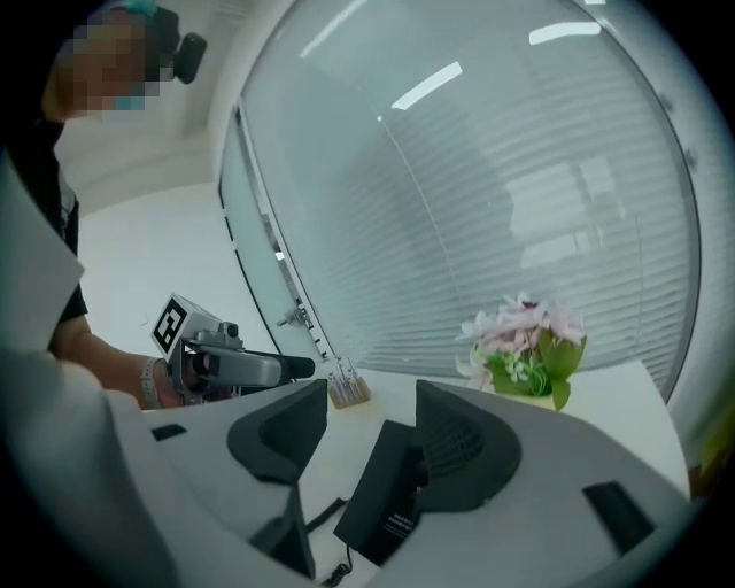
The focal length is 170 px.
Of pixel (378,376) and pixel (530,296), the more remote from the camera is pixel (378,376).
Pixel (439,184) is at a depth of 28.8 centimeters.
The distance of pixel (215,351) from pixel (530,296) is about 43.5 centimeters.
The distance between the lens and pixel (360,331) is 57.9 centimeters.
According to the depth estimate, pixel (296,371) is 19.7 centimeters from the camera.
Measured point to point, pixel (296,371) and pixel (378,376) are 38.7 centimeters apart.
